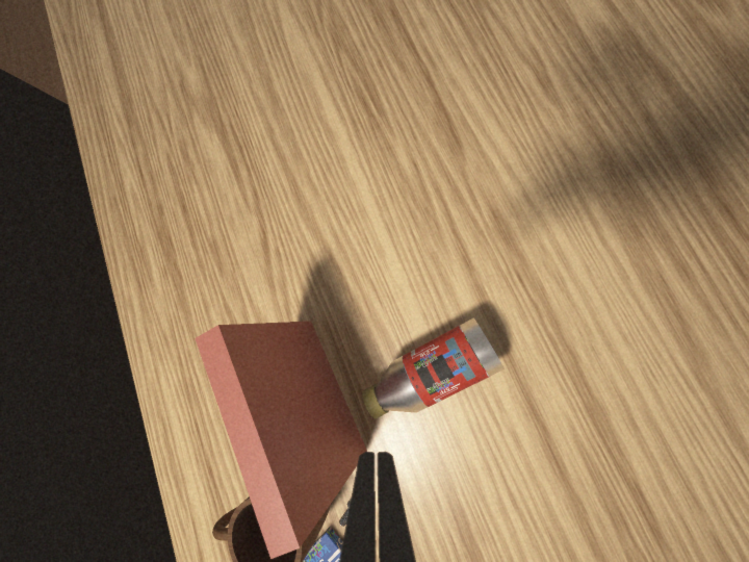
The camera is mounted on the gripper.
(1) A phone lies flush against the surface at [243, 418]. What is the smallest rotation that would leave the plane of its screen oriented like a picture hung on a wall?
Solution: 90 deg
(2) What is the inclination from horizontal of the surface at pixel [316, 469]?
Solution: 90 deg
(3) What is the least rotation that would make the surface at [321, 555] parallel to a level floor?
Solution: 0 deg
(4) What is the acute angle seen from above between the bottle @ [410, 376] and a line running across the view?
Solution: 29 deg
